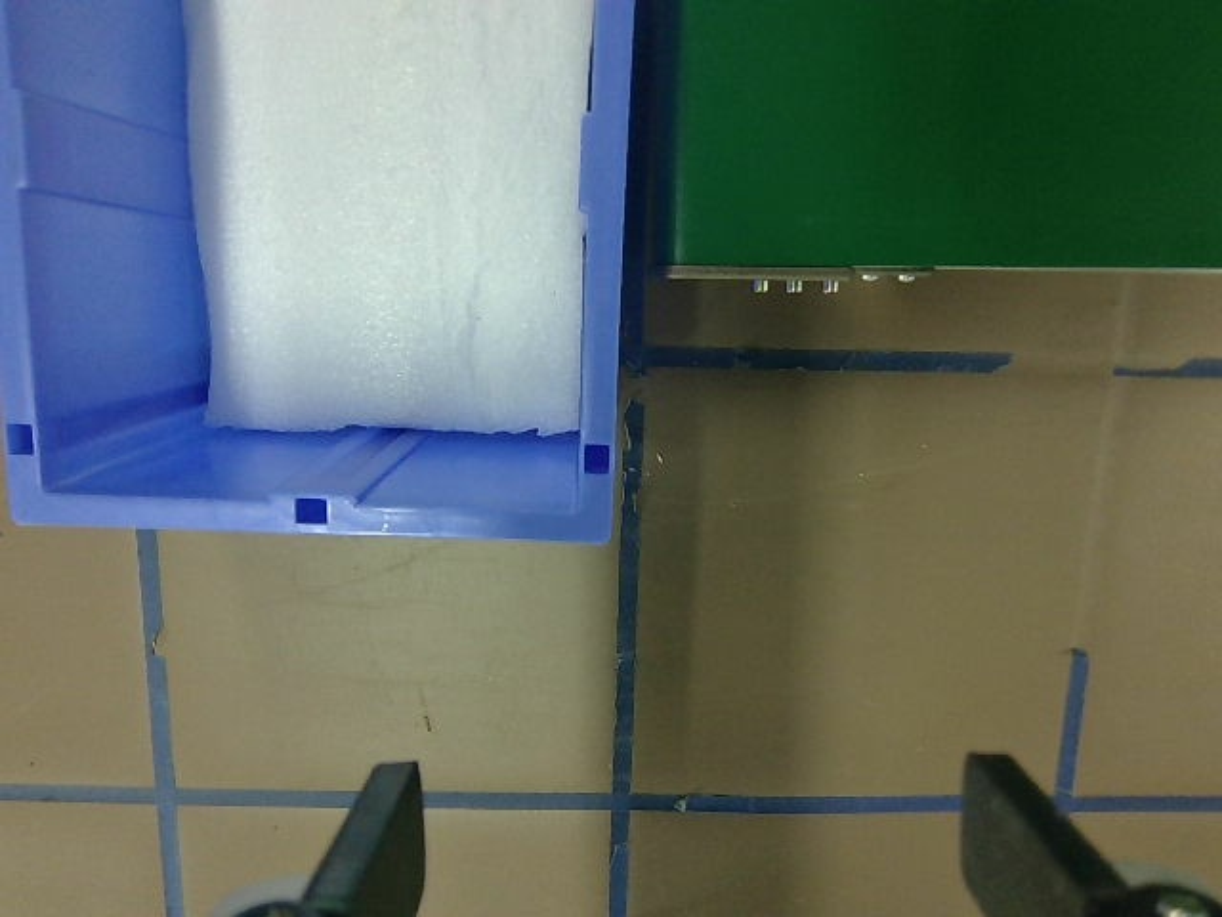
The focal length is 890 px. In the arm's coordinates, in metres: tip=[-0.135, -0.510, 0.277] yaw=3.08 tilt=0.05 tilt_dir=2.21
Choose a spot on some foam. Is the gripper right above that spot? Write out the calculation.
Foam: at (388, 144)
Going straight down, the gripper lands at: (627, 491)
Error right in the picture ≈ -0.099 m
Error up in the picture ≈ 0.160 m
Picture right, in the arm's axes = (cos(yaw), sin(yaw)) = (cos(3.08), sin(3.08)) = (-0.998, 0.062)
Picture up, in the arm's axes = (-sin(yaw), cos(yaw)) = (-0.062, -0.998)
Move = error right × picture right + error up × picture up = -0.099 × (-0.998, 0.062) + 0.160 × (-0.062, -0.998) = (0.089, -0.166) m
Goal = tip + move = (-0.135, -0.510) + (0.089, -0.166) = (-0.046, -0.676) m
Length of the move = √(0.089² + (-0.166)²) = 0.188 m
Lined up (within 0.02 m)? 0.188 ≥ 0.02, so no
